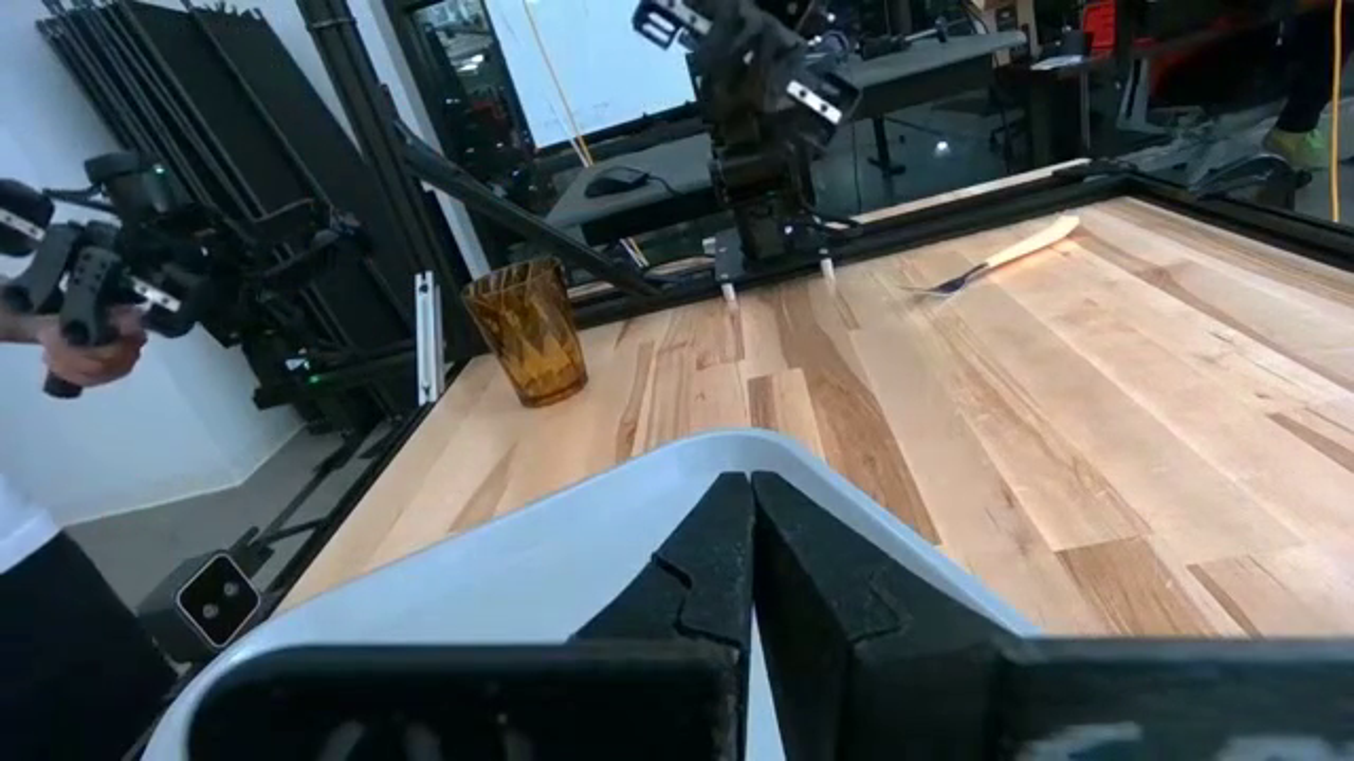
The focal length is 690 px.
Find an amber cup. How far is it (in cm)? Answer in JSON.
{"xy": [519, 307], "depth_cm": 58.7}
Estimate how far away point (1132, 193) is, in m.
0.699
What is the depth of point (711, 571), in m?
0.071
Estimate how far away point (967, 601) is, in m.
0.278
